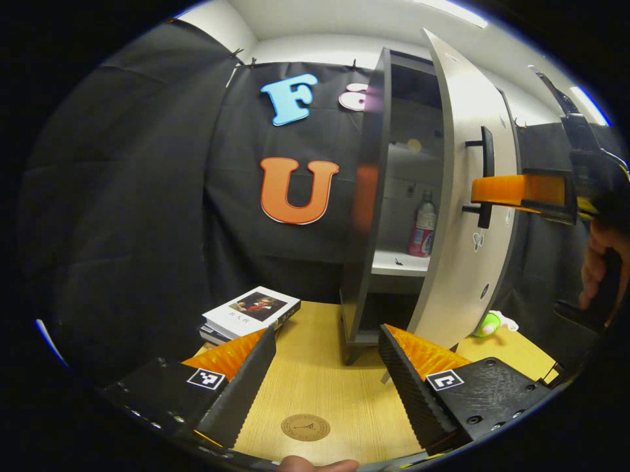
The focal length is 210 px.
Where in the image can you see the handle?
[488, 172]

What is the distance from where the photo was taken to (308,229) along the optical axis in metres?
0.79

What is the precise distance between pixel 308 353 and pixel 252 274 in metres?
0.46

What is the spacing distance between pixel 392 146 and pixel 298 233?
0.49 metres

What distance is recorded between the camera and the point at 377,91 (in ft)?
1.16

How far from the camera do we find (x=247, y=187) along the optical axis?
781 mm

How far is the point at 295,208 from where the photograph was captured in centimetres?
78.7

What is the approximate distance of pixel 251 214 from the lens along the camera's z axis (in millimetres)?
793

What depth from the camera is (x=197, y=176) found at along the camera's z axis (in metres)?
0.70

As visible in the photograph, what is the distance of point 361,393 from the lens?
336 mm

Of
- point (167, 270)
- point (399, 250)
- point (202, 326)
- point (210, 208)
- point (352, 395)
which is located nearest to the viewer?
point (352, 395)

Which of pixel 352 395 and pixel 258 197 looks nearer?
pixel 352 395

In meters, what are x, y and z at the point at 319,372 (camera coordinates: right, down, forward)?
(0.003, 0.375, 0.408)

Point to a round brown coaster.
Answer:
[304, 427]

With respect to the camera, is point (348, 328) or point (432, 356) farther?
point (348, 328)

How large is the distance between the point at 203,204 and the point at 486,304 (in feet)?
3.29

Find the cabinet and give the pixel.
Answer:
[368,197]

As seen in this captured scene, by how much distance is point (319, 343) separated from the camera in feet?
1.75

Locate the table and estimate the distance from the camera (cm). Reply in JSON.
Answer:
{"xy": [309, 387], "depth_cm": 35.5}

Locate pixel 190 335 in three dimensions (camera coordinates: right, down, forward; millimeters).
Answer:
(-581, 509, 735)

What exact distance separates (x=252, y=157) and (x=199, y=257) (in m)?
0.51

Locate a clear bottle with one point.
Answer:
(422, 227)
